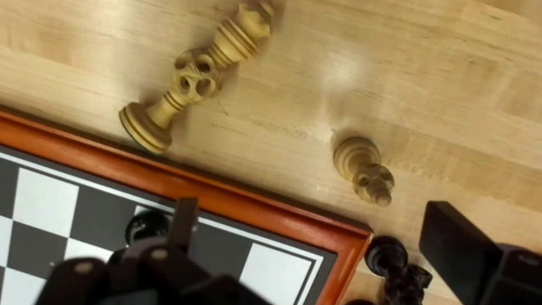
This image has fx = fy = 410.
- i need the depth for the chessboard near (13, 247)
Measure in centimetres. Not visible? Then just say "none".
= 27.0
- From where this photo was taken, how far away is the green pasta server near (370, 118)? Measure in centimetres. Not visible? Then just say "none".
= none
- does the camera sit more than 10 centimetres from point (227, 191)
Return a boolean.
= True
